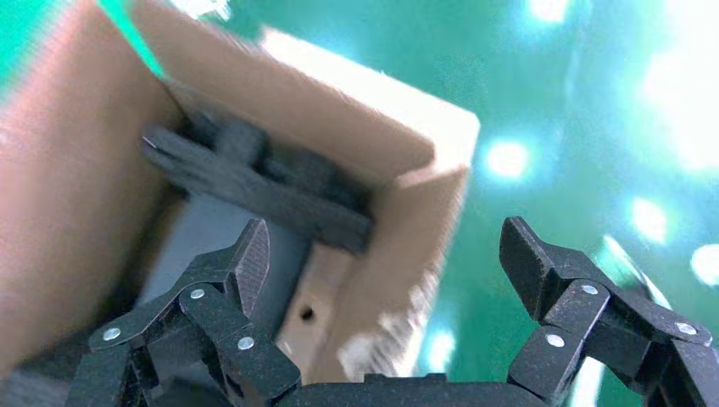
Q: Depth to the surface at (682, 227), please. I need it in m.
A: 0.543
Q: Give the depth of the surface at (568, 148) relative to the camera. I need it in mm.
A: 505
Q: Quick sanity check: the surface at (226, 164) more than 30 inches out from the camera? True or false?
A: False
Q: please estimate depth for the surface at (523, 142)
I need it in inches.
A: 19.3
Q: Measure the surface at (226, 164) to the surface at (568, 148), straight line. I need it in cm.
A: 44.1
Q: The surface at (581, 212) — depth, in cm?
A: 50.8
